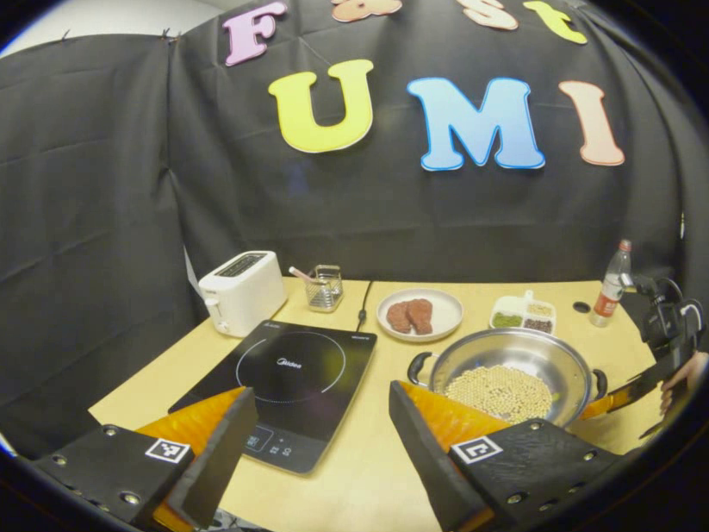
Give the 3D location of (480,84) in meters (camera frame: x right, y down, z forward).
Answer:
(0.405, -0.603, 0.593)

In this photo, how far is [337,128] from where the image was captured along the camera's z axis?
745mm

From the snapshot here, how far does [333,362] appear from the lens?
493 millimetres

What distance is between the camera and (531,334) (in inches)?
18.25

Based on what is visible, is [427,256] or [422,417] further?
[427,256]

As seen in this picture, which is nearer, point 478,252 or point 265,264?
point 265,264

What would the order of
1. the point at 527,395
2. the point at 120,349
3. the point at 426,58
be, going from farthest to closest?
the point at 120,349, the point at 426,58, the point at 527,395

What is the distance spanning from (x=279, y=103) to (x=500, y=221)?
83.8cm

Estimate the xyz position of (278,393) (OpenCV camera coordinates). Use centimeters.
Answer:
(-12.4, 25.3, 41.7)

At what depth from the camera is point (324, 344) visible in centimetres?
54.8

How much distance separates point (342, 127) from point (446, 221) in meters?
0.457

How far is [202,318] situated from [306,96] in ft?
3.699

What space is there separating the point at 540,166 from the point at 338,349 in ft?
2.683

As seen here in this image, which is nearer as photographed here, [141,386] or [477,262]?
[141,386]

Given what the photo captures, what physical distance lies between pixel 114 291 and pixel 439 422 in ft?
3.822

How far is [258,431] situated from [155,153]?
3.933 feet

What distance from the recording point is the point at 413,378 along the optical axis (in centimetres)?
42.2

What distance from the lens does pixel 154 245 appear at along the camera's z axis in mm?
908

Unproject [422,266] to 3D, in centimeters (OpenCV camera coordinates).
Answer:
(22.6, 0.5, 89.3)

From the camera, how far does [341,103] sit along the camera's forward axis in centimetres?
71.5

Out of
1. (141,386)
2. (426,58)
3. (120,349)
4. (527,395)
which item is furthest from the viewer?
(120,349)

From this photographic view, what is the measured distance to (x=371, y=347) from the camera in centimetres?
52.9

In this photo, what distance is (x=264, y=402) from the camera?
39.6cm
